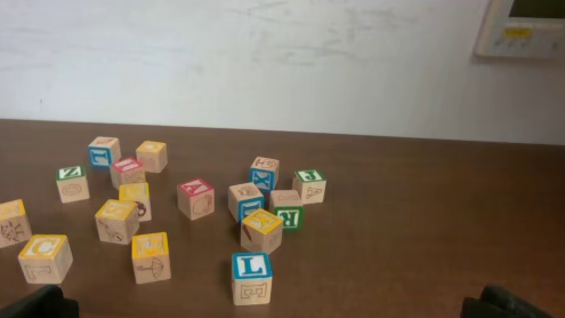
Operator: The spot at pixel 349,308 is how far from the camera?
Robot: 31 cm.
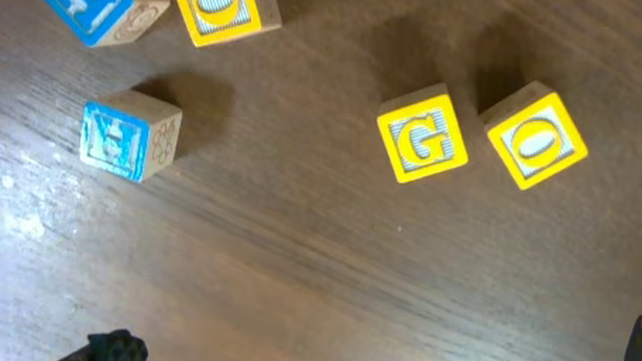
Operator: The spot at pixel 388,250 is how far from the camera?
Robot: 24 cm.
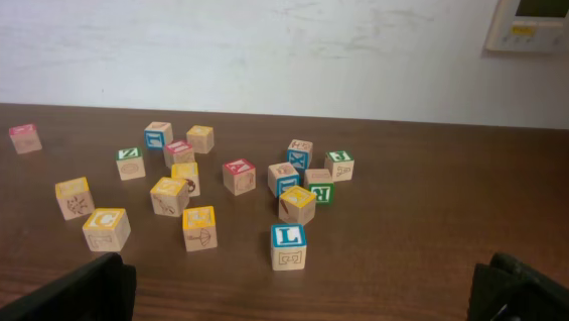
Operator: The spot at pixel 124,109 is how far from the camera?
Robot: 64 cm.
